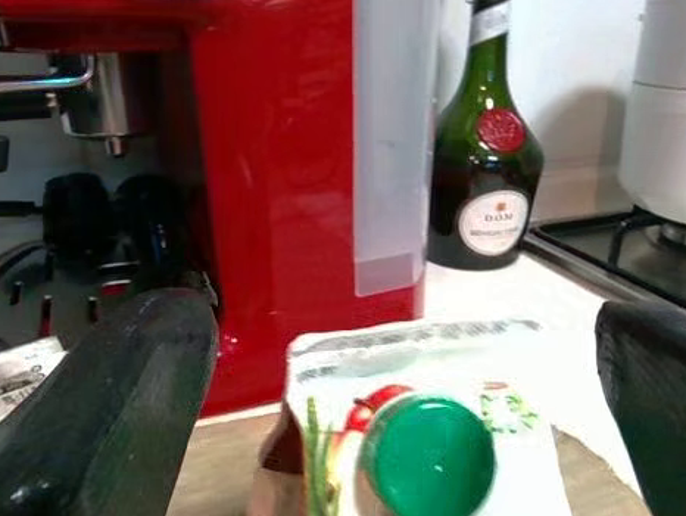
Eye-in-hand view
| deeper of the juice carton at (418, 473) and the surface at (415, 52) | surface at (415, 52) |
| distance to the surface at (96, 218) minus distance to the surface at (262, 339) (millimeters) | 105 |
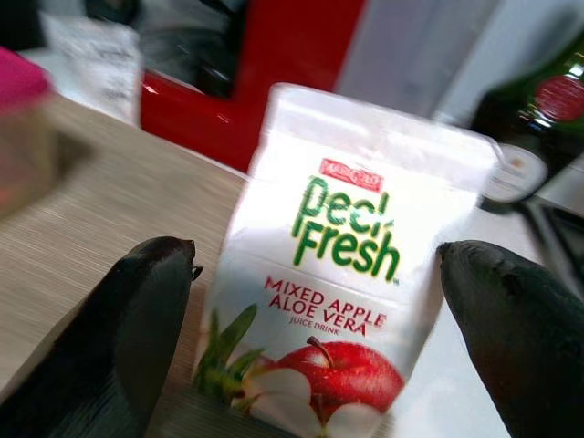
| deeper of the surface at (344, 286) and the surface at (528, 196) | surface at (528, 196) |
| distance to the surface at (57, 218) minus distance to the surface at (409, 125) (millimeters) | 84 |
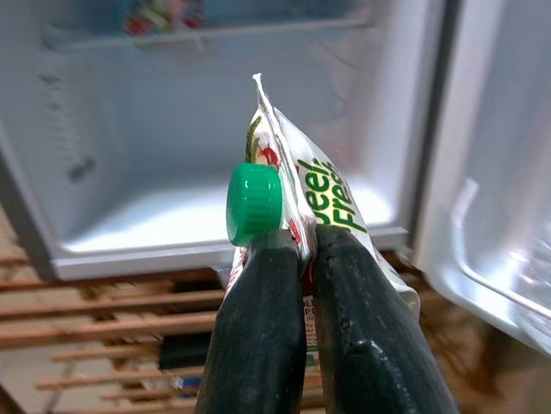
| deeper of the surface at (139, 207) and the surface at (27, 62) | surface at (139, 207) |
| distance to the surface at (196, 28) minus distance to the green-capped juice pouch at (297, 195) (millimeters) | 316 |
